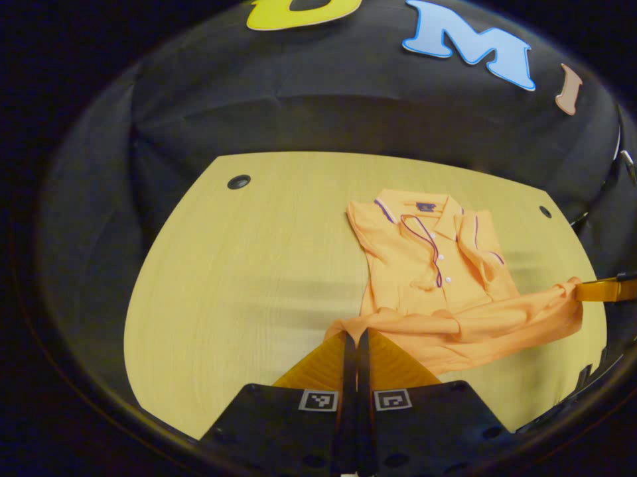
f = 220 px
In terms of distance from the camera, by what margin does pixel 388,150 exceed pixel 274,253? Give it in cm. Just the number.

17.5

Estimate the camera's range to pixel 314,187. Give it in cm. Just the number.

44.9

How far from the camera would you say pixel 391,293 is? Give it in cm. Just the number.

26.5

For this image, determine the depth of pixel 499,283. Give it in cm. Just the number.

24.7

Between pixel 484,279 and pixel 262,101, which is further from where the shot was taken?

pixel 262,101

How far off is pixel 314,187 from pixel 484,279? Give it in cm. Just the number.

38.7

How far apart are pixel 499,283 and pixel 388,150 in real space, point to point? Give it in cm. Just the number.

46.4

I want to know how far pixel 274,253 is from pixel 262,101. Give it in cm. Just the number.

44.9

